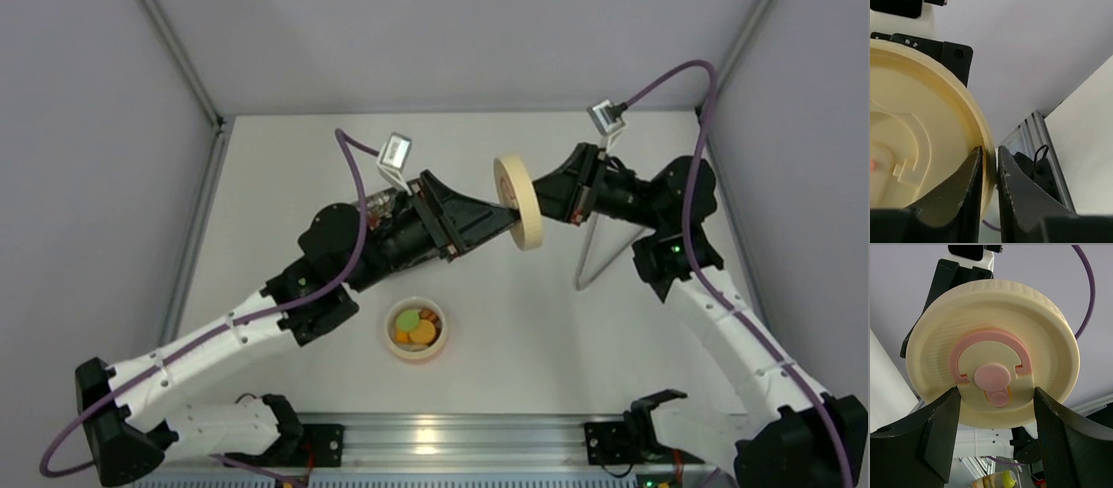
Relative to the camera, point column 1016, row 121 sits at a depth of 94.5 cm.
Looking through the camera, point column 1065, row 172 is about 67.4 cm away.
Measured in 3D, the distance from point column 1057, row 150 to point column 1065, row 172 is 8.0 cm.
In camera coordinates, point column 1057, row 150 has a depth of 74.1 cm.
